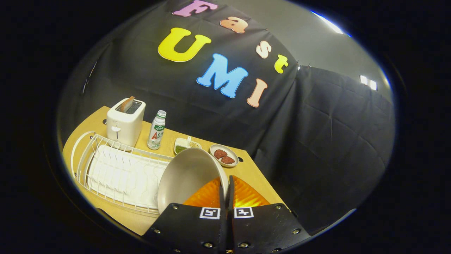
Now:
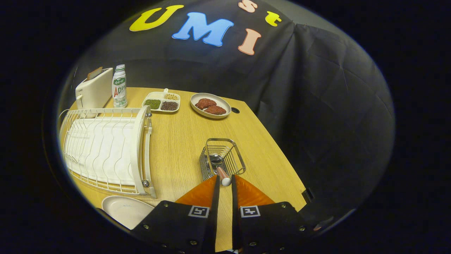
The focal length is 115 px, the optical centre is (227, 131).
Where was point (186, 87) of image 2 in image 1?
[202, 133]
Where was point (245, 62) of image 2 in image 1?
[250, 114]
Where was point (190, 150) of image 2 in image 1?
hidden
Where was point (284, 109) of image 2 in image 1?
[277, 155]
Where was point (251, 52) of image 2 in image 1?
[256, 104]
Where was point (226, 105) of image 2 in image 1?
[234, 156]
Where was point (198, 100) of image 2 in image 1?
[215, 150]
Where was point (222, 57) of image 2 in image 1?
[232, 109]
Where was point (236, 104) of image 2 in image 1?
[240, 154]
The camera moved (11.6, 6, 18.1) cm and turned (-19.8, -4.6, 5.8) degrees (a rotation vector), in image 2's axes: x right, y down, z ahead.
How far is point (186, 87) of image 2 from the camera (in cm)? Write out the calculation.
In image 1: (202, 133)
Lens distortion: too large to triangulate
Depth: about 68.2 cm
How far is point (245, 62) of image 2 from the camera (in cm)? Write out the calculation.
In image 1: (250, 114)
Lens distortion: too large to triangulate
Depth: about 69.6 cm
